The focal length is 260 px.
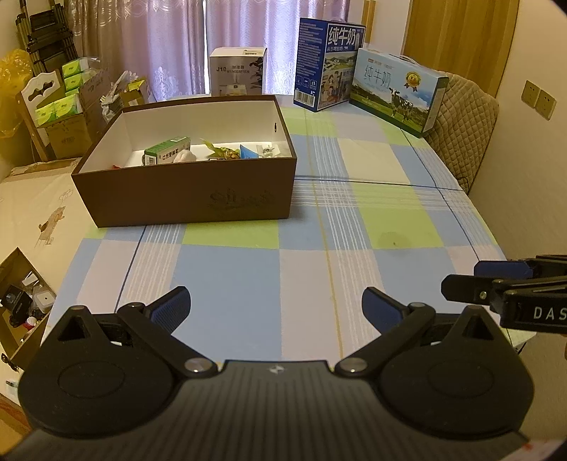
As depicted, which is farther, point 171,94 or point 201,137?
point 171,94

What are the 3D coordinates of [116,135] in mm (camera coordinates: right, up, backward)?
(-323, 178, -440)

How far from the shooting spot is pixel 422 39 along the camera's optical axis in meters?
0.611

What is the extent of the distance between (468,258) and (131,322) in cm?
48.8

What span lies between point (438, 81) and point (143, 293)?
79.6 cm

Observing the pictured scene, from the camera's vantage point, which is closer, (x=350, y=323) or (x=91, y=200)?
(x=350, y=323)

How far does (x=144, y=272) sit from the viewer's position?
0.329m

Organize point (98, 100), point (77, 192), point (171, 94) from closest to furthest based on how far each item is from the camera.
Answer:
point (77, 192), point (98, 100), point (171, 94)

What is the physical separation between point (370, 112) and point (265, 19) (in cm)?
103.2

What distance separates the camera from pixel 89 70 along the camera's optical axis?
3.161 feet

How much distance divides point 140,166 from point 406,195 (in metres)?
0.470

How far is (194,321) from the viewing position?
0.291m

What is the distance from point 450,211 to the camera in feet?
1.498

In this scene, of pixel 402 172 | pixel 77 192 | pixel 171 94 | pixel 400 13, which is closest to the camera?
pixel 402 172

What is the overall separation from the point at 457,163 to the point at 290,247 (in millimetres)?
918

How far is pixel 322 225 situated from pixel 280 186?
0.317 feet

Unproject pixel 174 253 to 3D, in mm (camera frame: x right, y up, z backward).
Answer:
(-146, -41, -357)

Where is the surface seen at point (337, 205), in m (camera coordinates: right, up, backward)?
(0.105, 0.033, -0.448)

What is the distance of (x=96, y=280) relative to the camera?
12.22 inches

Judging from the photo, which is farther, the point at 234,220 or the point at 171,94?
the point at 171,94

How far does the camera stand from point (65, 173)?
0.909 m

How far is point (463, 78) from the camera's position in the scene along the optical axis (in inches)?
26.17

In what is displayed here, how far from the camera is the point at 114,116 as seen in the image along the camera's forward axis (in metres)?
0.424
